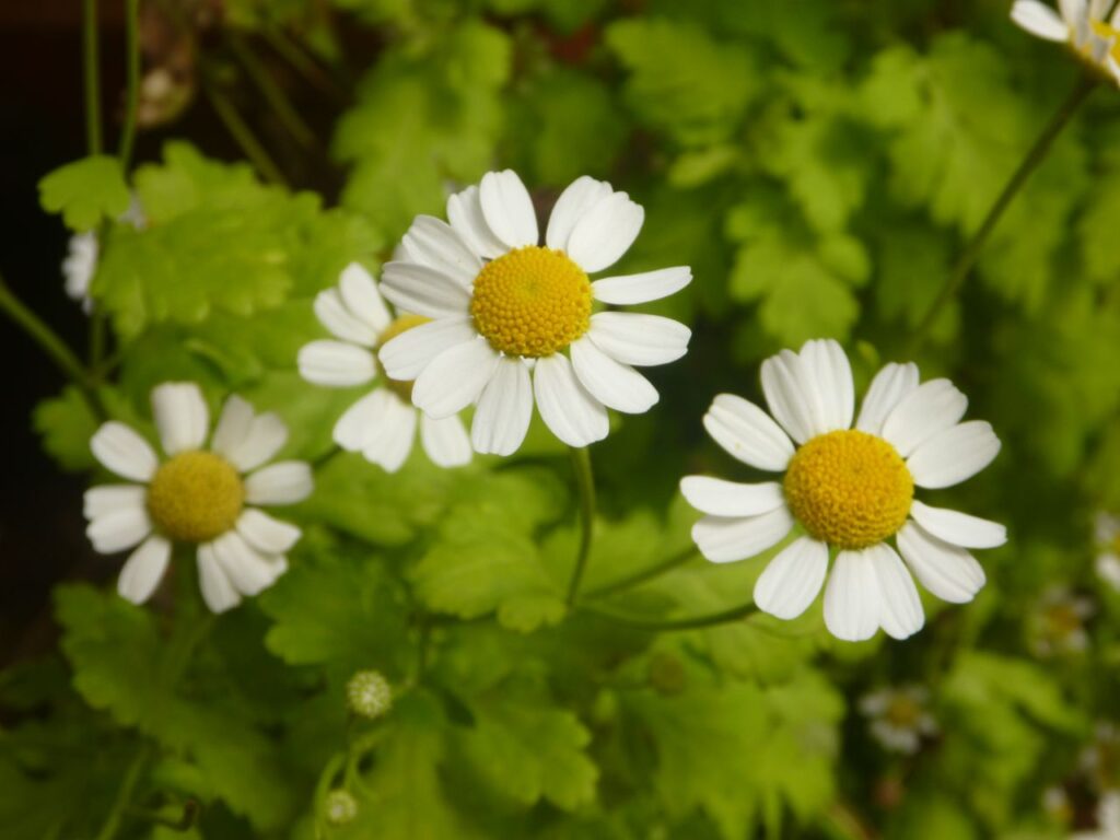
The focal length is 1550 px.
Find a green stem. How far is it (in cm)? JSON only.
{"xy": [1001, 206], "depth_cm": 11.4}
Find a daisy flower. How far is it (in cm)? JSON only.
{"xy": [847, 491], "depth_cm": 9.5}
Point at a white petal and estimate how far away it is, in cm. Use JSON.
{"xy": [741, 534], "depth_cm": 9.5}
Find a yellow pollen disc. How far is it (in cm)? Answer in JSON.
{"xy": [849, 488], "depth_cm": 9.5}
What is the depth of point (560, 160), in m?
0.15
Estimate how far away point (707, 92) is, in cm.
14.3
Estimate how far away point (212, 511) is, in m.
0.11
